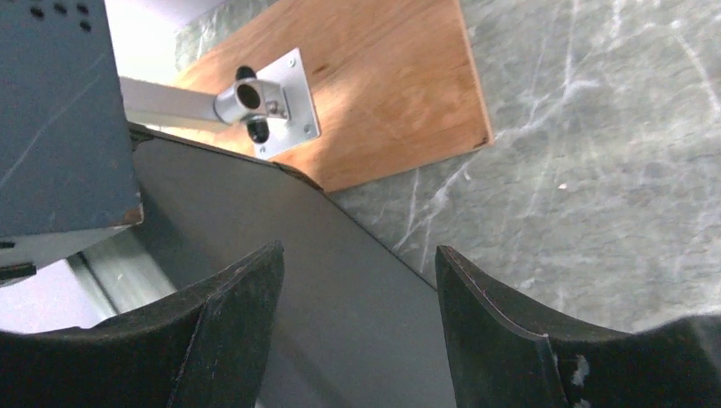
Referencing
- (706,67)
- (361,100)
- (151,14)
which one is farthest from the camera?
(151,14)

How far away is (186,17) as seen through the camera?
1.749 ft

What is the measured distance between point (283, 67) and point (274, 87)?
0.091ft

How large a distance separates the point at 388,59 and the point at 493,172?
0.142 meters

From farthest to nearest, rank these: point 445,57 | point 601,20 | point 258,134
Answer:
point 258,134, point 445,57, point 601,20

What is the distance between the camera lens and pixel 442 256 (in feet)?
0.430

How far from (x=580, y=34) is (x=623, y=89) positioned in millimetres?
52

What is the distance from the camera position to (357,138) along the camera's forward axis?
386 mm

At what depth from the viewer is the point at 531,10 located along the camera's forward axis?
295mm

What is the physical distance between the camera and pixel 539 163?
0.990ft

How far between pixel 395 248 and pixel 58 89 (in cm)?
31.6

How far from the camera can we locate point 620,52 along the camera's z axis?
265 millimetres

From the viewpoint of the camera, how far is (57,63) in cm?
9.7

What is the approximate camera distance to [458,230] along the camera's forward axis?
13.59 inches

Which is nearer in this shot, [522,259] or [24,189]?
[24,189]

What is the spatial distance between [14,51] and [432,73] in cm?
29.4

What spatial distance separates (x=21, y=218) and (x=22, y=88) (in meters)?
0.030

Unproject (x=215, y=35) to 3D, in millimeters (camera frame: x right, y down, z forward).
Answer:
(-193, -224, 513)

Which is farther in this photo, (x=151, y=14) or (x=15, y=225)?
(x=151, y=14)

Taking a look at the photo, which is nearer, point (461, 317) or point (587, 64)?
point (461, 317)

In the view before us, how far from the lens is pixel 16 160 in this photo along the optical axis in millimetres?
85

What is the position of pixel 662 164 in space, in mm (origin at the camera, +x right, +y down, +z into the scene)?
(209, -27, 256)

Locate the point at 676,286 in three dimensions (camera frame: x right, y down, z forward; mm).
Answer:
(220, 58, 258)
